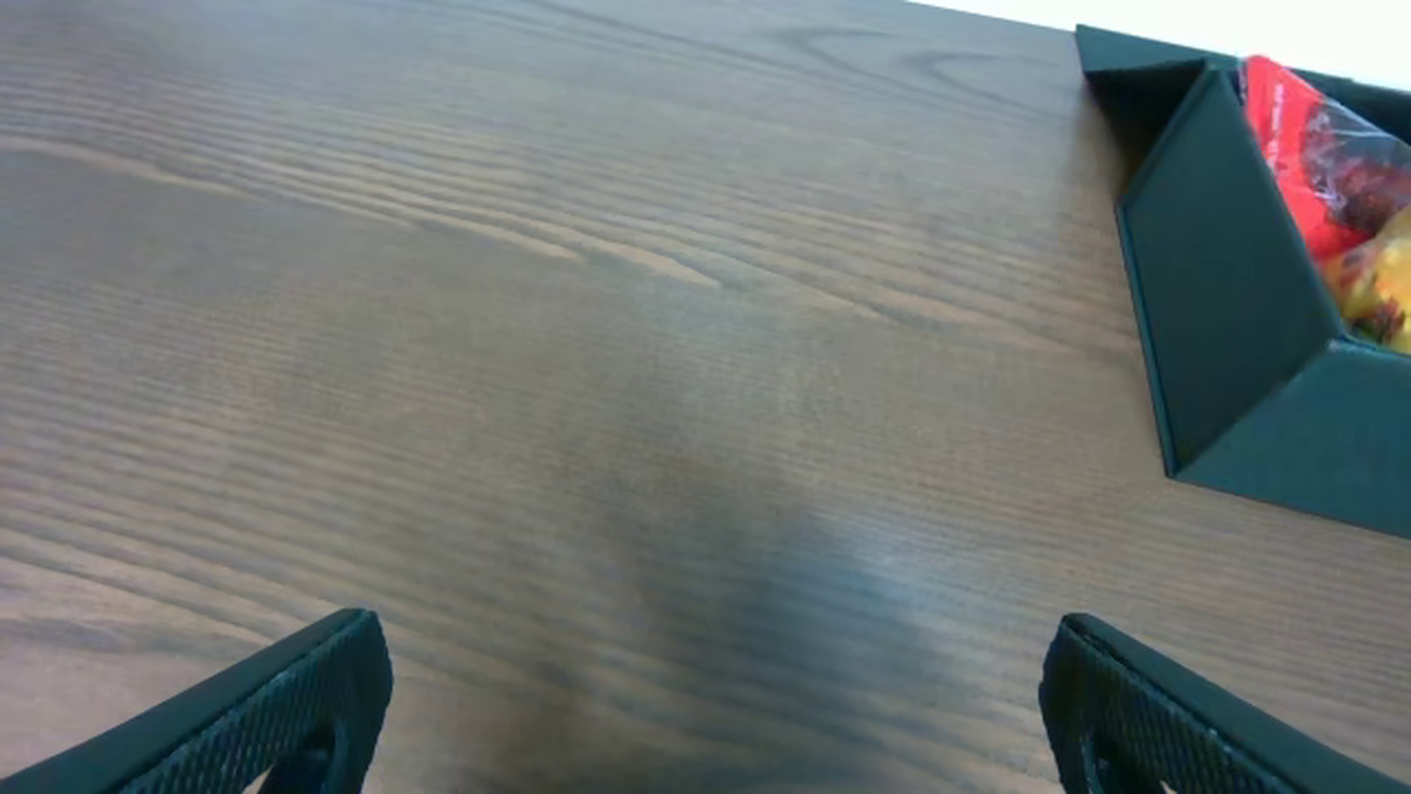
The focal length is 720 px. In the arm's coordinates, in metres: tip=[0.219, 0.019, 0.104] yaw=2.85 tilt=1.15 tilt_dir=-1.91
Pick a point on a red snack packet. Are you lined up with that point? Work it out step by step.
Red snack packet: at (1339, 164)
Spot straight below the gripper: below the picture
Gap right in the picture ≈ 0.264 m
Gap up in the picture ≈ 0.227 m
Picture right, in the arm's axes = (cos(yaw), sin(yaw)) = (cos(2.85), sin(2.85)) = (-0.958, 0.287)
Picture up, in the arm's axes = (-sin(yaw), cos(yaw)) = (-0.287, -0.958)
Move = gap right × picture right + gap up × picture up = 0.264 × (-0.958, 0.287) + 0.227 × (-0.287, -0.958) = (-0.318, -0.142) m
New position = tip + move = (0.219, 0.019) + (-0.318, -0.142) = (-0.099, -0.123) m
Length of the move = √((-0.318)² + (-0.142)²) = 0.348 m
Lined up (within 0.02 m)? 0.348 ≥ 0.02, so no
